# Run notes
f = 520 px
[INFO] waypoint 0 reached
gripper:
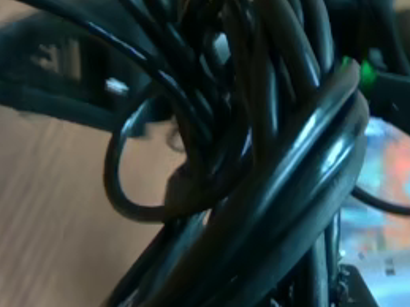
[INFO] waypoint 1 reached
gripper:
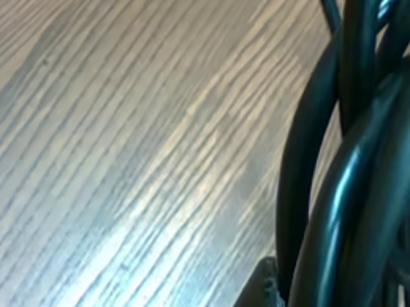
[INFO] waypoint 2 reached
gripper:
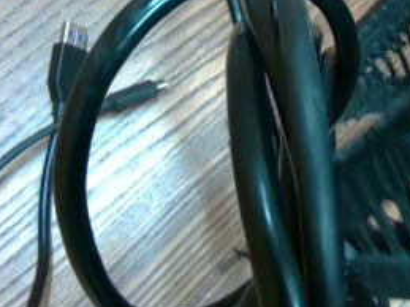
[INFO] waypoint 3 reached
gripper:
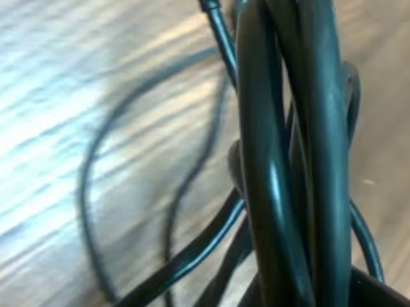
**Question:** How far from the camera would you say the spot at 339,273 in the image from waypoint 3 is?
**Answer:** 2.8 inches

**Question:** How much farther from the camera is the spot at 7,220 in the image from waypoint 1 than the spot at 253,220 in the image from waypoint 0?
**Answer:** 9.8 inches

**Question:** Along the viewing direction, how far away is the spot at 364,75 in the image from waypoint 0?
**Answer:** 10.7 inches

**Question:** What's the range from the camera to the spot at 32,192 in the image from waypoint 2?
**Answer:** 10.5 inches

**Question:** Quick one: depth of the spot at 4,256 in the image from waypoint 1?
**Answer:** 12.6 inches

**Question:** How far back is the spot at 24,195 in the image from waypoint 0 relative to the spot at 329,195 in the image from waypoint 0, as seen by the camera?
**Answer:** 15.6 inches

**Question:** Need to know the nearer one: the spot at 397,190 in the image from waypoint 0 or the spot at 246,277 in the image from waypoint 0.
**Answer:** the spot at 246,277 in the image from waypoint 0

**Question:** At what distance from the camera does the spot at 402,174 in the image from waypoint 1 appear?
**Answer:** 3.1 inches

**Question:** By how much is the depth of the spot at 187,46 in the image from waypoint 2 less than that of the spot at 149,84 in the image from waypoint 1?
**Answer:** 3.3 inches

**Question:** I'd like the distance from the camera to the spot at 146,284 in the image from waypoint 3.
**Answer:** 10.0 inches

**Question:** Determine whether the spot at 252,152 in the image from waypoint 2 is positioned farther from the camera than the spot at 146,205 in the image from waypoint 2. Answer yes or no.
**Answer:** no

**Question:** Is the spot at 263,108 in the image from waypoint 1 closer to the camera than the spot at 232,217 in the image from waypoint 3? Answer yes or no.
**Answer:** no

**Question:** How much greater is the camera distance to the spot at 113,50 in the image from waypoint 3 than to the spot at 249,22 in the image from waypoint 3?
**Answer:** 7.8 inches

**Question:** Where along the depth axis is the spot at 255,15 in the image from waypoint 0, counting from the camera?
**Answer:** 3.9 inches

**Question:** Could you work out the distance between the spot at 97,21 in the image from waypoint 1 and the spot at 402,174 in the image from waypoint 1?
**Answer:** 13.7 inches

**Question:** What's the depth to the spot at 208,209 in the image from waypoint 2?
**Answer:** 10.8 inches

